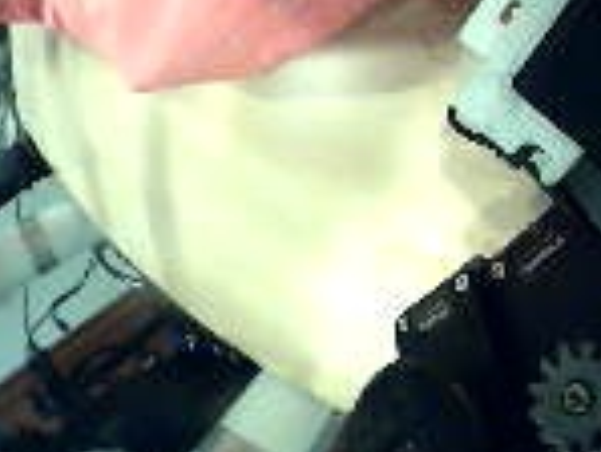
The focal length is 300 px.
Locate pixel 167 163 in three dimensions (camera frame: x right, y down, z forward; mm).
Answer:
(-106, -43, 236)

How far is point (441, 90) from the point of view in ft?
0.330

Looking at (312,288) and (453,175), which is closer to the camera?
(453,175)

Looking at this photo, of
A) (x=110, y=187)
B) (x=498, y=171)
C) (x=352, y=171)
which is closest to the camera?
(x=498, y=171)

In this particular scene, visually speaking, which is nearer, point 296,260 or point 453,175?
point 453,175

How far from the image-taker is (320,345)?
253 mm

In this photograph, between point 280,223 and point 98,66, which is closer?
point 280,223

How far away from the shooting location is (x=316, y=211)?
17.3cm

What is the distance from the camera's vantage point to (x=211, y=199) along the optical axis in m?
0.224

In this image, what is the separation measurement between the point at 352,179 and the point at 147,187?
0.698 feet

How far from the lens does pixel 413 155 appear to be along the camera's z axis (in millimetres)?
123

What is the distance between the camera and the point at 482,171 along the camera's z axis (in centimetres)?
11.0

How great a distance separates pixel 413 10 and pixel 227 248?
8.22 inches

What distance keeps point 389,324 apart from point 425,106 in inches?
5.55

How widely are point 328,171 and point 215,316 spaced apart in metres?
0.247

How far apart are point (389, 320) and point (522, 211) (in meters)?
0.110

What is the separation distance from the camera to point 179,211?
262 mm

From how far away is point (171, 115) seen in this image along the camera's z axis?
0.203 meters

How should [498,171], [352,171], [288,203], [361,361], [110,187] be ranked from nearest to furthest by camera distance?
1. [498,171]
2. [352,171]
3. [288,203]
4. [361,361]
5. [110,187]

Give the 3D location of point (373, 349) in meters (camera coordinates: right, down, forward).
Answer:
(0.048, 0.090, 0.220)

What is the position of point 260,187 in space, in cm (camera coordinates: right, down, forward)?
(-2.5, -2.2, 18.7)

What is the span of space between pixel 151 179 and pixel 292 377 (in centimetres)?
23.5

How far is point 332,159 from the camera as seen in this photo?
0.483 feet
